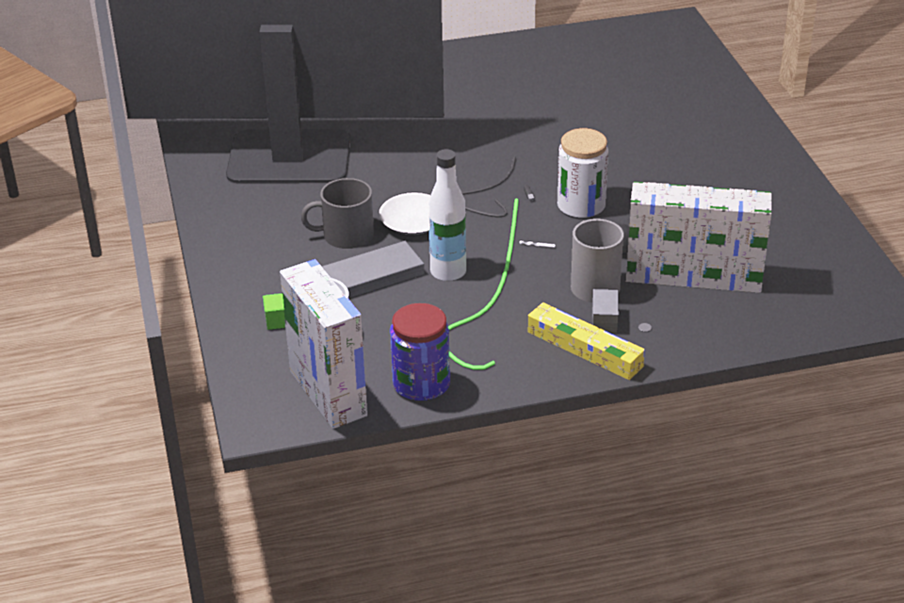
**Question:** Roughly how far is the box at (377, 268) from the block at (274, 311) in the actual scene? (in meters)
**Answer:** 0.20 meters.

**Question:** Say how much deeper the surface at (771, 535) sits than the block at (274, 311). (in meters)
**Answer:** 0.71 meters.

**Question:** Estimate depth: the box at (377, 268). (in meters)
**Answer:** 2.68 meters.

